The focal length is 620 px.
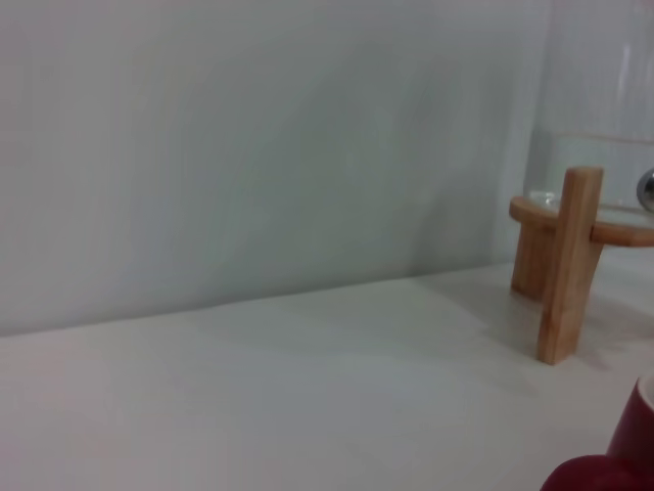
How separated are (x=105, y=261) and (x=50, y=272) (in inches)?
1.51

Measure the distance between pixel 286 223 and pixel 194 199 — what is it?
0.287 feet

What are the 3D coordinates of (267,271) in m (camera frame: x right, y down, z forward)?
(-0.046, 0.020, 0.544)

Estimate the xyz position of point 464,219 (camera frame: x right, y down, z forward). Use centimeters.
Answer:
(15.1, -3.0, 65.1)

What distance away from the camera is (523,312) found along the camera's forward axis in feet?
1.803

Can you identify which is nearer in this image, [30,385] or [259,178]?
[30,385]

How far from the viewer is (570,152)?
0.460 metres

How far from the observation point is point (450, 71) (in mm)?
583

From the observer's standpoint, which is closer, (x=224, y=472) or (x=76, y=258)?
(x=224, y=472)

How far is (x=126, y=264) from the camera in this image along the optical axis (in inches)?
18.77

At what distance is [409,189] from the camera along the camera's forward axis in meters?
0.601

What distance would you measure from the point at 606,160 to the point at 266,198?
260mm

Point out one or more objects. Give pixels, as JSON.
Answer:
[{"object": "red cup", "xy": [613, 465]}]

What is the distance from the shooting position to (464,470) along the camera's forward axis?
0.319 metres

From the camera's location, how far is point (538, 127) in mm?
501

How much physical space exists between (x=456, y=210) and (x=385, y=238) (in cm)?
9.0

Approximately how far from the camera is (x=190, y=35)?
17.74 inches
